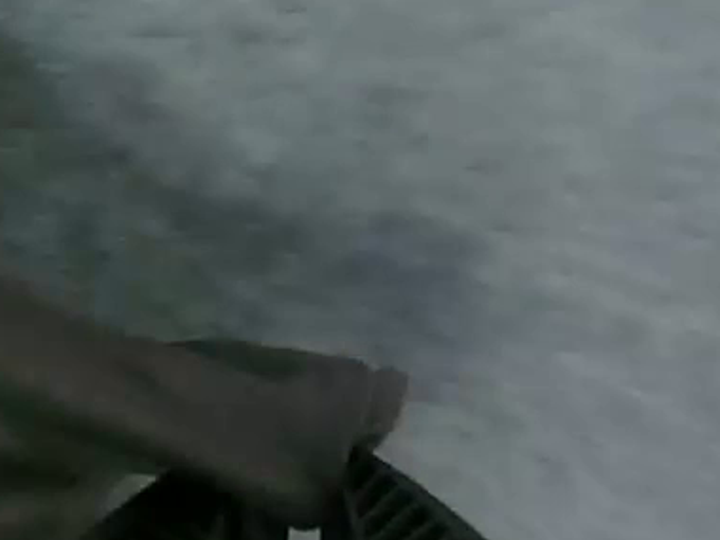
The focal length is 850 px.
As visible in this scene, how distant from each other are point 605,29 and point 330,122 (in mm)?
148

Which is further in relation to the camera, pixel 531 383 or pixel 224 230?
pixel 531 383

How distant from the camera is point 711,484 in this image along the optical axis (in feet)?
1.298

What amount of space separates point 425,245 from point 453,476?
0.092m

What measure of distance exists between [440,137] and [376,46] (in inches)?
1.71

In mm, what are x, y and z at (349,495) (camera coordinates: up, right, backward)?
(-32, -1, -118)

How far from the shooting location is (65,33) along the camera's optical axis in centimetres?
28.3

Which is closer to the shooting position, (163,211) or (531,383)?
(163,211)

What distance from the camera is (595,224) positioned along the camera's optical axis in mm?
377

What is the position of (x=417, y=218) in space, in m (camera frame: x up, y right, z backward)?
(0.020, 0.023, -0.337)

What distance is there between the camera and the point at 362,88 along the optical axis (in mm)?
331

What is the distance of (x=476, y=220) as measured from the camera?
0.349m

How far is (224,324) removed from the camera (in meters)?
0.299

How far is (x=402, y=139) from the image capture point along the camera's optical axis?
33.7cm

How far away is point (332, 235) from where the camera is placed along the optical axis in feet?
1.049

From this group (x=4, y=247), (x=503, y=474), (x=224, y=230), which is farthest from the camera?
(x=503, y=474)

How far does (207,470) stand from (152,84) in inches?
8.01

